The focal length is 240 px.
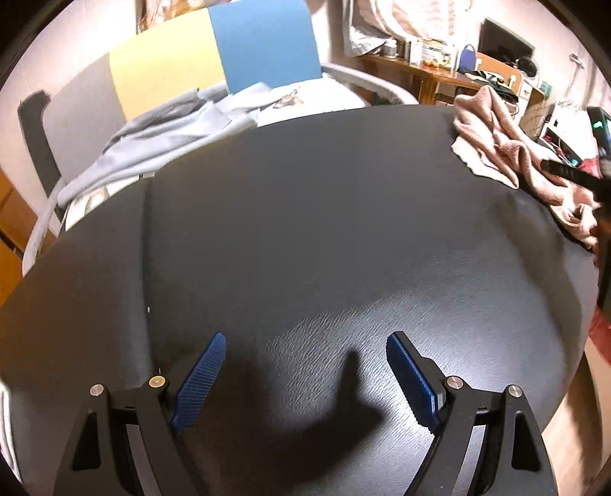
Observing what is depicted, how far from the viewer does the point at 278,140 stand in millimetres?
310

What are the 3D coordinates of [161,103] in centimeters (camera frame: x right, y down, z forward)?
(-43.8, -49.9, 48.6)

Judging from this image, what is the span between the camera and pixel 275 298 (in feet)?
0.601

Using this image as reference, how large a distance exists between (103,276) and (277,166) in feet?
0.854

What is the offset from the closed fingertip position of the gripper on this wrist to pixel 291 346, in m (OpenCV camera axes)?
(-0.009, 0.023, 0.032)

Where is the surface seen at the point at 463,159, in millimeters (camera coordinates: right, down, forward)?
(250, -169, 279)

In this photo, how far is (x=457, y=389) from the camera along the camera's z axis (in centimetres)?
6.4

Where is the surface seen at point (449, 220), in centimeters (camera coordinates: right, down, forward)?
(15.6, -5.0, 21.5)

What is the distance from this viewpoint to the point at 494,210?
0.223m

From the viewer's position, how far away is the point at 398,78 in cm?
89.4

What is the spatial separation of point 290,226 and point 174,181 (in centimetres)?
20.1

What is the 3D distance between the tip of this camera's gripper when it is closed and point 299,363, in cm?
4.3

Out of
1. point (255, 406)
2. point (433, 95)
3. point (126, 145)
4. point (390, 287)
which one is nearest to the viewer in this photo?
point (255, 406)

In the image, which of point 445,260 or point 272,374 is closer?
point 272,374

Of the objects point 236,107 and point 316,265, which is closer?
point 316,265

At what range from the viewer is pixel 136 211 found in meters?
0.261

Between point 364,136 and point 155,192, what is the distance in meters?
0.320

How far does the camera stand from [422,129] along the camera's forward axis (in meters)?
0.329

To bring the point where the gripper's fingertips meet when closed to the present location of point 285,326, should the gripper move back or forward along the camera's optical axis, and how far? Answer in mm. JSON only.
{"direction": "forward", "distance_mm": 41}

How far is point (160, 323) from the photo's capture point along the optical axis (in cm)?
17.6

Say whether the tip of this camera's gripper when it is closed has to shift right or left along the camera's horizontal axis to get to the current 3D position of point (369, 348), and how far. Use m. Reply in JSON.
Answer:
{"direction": "right", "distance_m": 0.047}

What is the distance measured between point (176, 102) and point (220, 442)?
78.5 centimetres

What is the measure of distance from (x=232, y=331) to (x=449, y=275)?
0.628ft

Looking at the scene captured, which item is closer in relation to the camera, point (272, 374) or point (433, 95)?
point (272, 374)

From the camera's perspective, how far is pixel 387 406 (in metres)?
0.135

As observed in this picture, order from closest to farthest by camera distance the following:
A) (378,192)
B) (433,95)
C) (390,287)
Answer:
(390,287) < (378,192) < (433,95)

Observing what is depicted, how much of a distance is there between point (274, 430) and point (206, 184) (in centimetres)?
27.6
